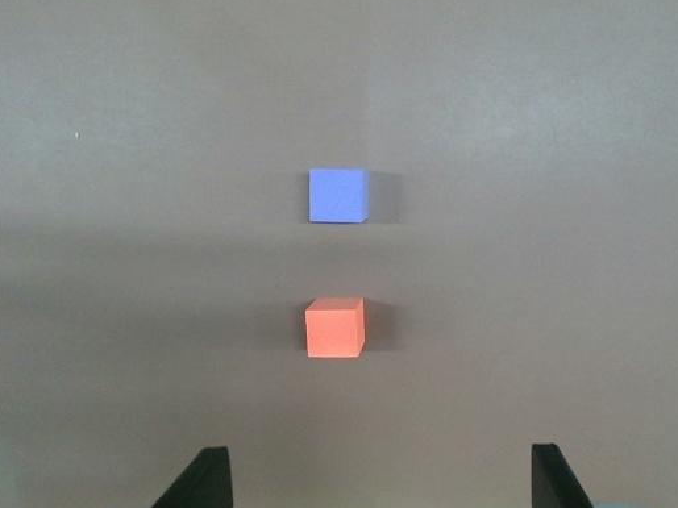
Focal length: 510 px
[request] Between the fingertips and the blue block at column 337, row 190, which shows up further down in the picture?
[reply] the fingertips
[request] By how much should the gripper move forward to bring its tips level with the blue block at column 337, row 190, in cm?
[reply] roughly 43.2cm
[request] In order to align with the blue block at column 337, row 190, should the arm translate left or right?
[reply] left
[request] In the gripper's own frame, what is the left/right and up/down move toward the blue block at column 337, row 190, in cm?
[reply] 7.4cm to the left, 9.9cm up
